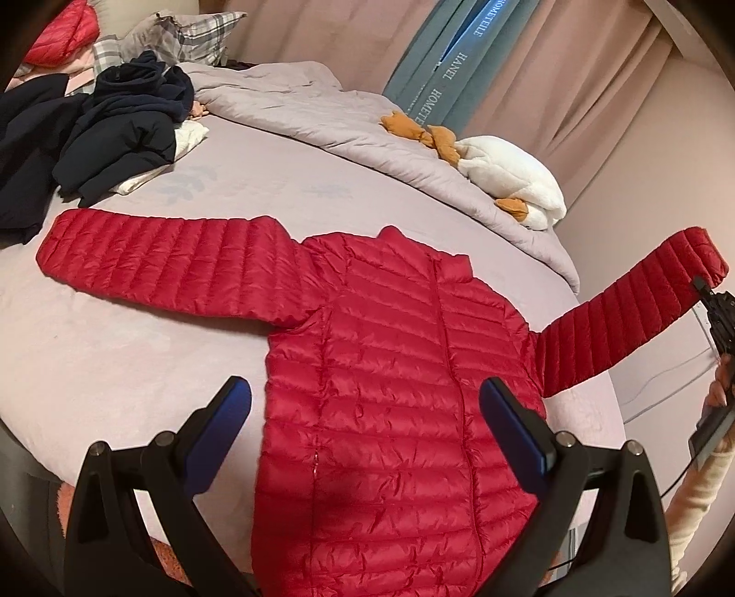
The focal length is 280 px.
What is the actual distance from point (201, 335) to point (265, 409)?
0.102m

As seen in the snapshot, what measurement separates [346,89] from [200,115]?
0.838 metres

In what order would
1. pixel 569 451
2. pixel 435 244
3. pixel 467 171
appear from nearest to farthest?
pixel 569 451 → pixel 435 244 → pixel 467 171

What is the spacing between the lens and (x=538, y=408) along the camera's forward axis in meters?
0.355

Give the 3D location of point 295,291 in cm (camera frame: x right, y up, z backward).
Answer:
(-7.6, 1.0, -29.0)

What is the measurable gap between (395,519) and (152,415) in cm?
23.6

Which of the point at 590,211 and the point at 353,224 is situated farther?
the point at 590,211

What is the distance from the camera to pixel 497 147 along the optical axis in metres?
0.781

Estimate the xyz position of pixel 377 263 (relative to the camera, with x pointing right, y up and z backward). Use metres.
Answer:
(0.014, 0.055, -0.408)

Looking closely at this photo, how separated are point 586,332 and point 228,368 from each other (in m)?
0.506

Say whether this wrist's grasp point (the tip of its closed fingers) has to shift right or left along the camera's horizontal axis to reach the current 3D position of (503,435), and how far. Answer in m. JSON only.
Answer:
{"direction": "right", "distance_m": 0.049}

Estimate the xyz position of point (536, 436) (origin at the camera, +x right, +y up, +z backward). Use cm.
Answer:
(5.2, -4.1, -6.8)

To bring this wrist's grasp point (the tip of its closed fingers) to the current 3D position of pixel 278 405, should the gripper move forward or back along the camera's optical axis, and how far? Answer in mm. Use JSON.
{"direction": "forward", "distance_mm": 98}

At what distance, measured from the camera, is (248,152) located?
1.692 feet

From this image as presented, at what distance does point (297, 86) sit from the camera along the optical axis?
845 millimetres

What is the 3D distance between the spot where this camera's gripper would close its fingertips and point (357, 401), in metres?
0.150

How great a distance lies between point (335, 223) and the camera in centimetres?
47.2

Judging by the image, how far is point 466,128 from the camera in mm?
1172

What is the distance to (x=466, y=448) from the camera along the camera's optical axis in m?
0.273

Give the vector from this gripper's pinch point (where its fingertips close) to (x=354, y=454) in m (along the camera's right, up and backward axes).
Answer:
(-0.012, -0.104, -0.098)

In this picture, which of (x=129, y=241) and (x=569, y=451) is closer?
(x=569, y=451)

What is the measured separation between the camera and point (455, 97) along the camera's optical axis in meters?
1.056

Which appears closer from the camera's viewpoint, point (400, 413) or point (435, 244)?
point (400, 413)

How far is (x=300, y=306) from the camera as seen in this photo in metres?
0.287

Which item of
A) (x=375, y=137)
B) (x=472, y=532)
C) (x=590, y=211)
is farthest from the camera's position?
(x=590, y=211)

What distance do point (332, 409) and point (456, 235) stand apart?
540mm

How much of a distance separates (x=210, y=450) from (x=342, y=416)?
0.192 metres
